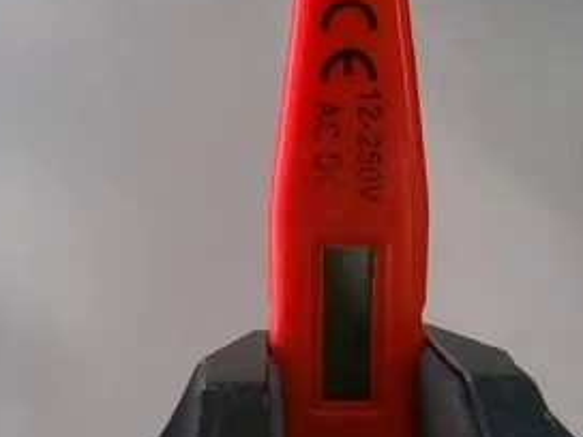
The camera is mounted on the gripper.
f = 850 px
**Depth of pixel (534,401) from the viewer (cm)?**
7.9 cm

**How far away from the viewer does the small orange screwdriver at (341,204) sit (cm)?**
8.8 cm

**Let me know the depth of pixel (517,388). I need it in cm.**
8.2 cm

